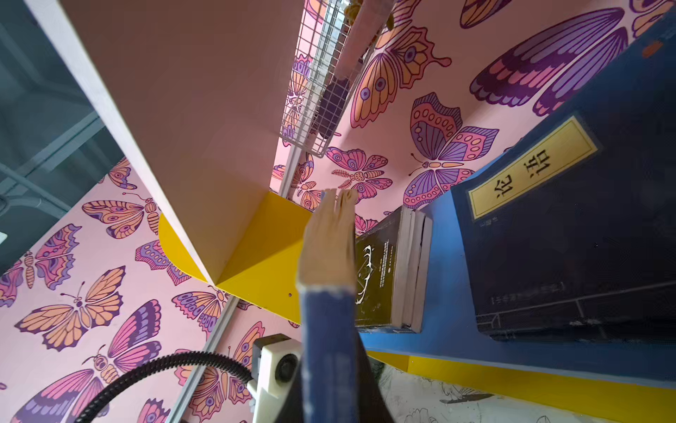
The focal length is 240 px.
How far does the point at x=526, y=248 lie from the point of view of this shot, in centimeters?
Somewhere near 16.7 cm.

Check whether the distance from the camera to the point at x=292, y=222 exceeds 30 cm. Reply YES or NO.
YES

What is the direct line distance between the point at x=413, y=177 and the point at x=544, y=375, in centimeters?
Somewhere around 42.9 cm.

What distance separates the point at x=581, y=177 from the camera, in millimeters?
Estimated at 149 mm.

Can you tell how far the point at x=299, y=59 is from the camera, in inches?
The point at x=299, y=59 sits about 17.4 in away.

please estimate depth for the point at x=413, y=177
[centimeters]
I'd say 61.1 cm.

